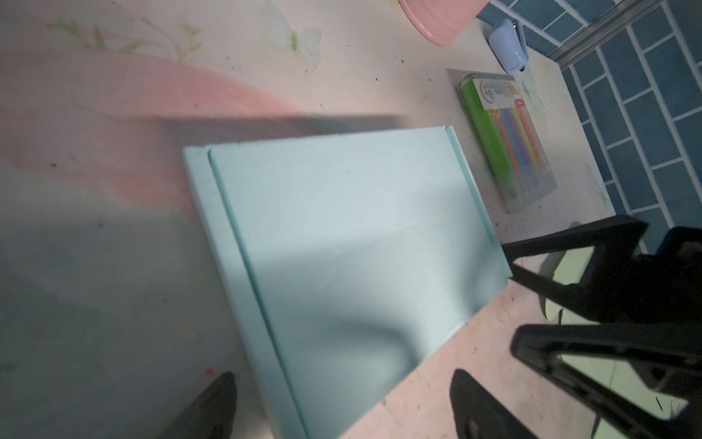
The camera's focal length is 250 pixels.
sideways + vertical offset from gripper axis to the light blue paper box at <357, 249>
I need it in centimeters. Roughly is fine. right: 1 centimeter and up: 4 centimeters
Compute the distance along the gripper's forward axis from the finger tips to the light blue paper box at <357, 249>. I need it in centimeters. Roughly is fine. 3 centimeters
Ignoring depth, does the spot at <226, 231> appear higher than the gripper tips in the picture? yes
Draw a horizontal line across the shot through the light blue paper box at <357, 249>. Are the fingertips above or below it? below
